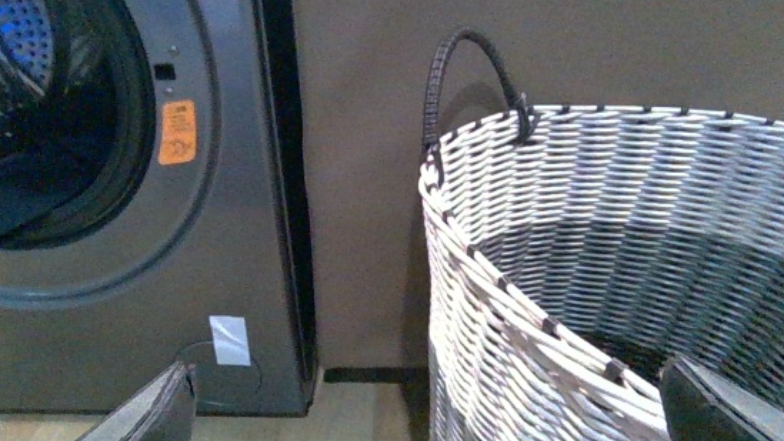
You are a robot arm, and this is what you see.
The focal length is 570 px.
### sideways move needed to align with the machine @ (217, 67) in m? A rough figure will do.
Left by 0.13 m

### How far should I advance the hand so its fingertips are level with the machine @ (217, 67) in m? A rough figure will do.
Roughly 0.40 m

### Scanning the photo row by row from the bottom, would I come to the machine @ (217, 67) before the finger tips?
No

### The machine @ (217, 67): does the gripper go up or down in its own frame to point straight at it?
Down

